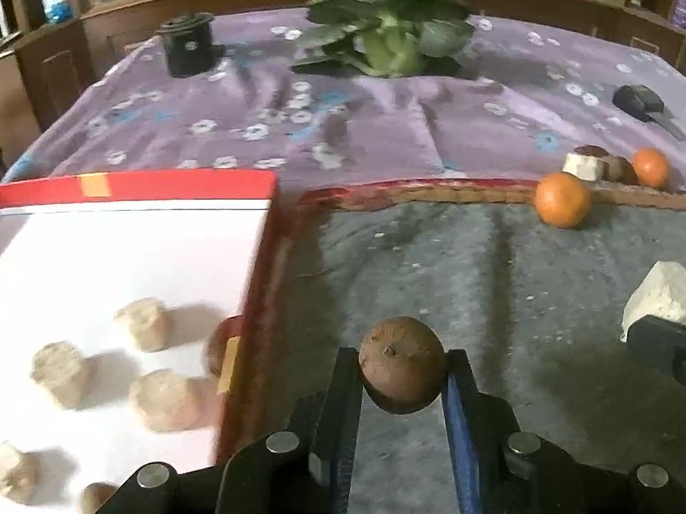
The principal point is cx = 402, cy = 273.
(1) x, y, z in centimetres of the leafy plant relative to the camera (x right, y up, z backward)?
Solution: -0.7, 21.5, -35.8
